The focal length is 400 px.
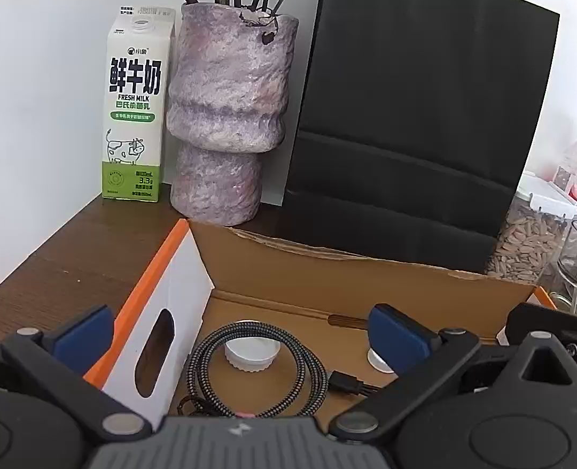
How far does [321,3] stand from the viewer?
0.333m

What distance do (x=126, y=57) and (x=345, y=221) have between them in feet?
0.958

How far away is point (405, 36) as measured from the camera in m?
0.338

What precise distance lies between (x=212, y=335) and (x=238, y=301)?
0.064m

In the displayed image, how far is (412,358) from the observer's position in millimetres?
108

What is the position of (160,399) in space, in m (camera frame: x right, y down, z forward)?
(-0.072, 0.098, 0.212)

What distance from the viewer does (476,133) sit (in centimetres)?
36.4

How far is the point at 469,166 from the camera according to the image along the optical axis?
38.0 cm

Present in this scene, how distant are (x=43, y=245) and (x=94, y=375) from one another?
0.242m

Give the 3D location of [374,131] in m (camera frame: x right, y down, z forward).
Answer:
(0.086, -0.100, 0.378)

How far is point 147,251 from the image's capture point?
37.3 centimetres

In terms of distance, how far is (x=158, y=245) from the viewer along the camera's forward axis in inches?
15.21

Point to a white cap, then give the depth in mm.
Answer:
(251, 351), 267 mm

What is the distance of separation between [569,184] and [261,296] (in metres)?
0.430

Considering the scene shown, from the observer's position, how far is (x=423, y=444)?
5.6 cm

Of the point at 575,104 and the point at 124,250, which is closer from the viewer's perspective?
the point at 124,250

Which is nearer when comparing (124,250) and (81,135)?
(124,250)

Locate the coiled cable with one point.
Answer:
(256, 378)

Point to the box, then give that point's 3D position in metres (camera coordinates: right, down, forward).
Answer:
(352, 274), at (0.051, 0.031, 0.313)

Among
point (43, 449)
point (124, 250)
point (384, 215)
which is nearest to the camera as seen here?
point (43, 449)
